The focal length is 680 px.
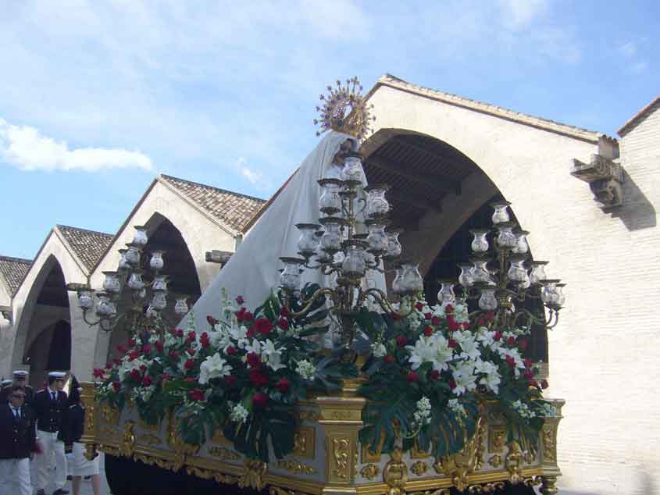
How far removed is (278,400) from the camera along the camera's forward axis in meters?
2.78

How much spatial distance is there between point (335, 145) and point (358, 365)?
1642 millimetres

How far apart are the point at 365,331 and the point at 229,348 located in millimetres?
642

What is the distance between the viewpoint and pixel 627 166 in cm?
952

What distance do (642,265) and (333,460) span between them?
7875 millimetres

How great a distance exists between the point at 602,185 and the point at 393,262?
6.43 meters

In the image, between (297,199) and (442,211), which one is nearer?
(297,199)

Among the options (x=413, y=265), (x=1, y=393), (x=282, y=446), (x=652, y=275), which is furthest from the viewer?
(x=652, y=275)

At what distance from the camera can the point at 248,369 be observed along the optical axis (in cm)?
298

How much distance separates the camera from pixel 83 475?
24.6 feet

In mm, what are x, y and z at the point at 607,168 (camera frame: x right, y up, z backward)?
(3789, 1083, -9234)

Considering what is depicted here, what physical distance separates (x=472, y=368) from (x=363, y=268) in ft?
2.20

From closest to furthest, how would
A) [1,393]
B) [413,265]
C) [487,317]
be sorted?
[413,265], [487,317], [1,393]

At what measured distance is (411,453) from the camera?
284cm

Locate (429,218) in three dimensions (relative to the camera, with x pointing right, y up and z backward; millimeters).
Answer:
(2325, 687, -15844)

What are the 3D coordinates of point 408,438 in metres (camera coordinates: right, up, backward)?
(0.32, -0.78, -2.76)

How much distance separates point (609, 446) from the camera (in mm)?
9031

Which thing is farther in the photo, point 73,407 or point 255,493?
point 73,407

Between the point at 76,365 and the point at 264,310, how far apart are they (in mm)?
17037

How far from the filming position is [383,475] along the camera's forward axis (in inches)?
106

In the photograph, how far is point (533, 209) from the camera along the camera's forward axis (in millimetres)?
10555

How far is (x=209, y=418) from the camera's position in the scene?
2.91 metres

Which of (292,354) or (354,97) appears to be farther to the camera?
(354,97)
